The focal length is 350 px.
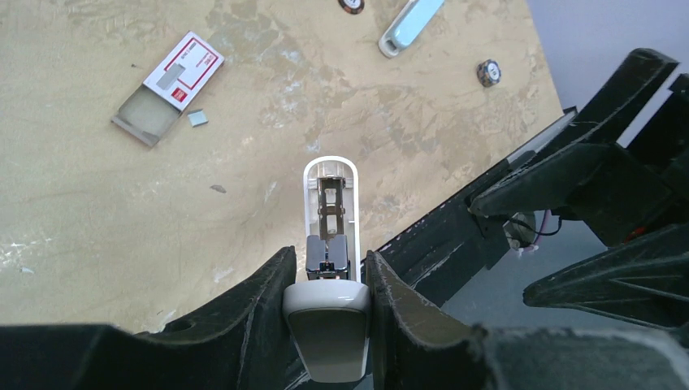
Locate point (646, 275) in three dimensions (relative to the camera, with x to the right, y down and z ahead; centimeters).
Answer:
(14.1, 3.7, 16.4)

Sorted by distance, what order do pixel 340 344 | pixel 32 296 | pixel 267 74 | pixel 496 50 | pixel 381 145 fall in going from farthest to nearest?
pixel 496 50 → pixel 381 145 → pixel 267 74 → pixel 32 296 → pixel 340 344

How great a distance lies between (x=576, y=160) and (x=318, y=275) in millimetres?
171

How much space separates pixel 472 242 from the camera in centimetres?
49.6

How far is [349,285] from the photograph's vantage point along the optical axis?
4.22 inches

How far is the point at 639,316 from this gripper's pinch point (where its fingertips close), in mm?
163

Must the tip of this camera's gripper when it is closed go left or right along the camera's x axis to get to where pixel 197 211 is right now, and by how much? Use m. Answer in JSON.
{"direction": "left", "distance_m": 0.130}

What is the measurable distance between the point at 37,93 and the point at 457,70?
1.615ft

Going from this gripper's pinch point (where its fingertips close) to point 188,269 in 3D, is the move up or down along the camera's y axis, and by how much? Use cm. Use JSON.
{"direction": "down", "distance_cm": 3.8}

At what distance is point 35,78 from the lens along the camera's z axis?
0.857 ft

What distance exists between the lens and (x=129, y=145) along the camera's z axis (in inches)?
11.42

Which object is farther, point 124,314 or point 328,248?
point 124,314

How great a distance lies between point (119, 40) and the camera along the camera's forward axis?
0.959 feet

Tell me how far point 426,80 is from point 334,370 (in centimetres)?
43.4

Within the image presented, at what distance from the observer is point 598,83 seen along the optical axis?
2.141ft

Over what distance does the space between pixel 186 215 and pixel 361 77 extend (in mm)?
258

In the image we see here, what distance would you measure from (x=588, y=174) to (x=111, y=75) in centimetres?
36.5

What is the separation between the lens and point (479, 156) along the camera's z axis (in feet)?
1.76

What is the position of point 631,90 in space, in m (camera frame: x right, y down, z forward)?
(0.150, -0.057, 0.184)

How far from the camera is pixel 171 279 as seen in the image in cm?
29.8

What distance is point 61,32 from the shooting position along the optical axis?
0.27 metres

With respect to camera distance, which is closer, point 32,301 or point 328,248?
point 328,248

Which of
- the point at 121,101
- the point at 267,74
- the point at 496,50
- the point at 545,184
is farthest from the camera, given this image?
the point at 496,50

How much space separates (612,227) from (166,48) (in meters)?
0.37

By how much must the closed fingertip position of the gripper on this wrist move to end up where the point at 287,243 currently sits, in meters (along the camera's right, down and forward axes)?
(-0.056, 0.022, 0.209)

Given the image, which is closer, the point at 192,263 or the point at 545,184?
the point at 545,184

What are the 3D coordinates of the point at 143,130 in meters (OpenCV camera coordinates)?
(-0.175, -0.057, 0.293)
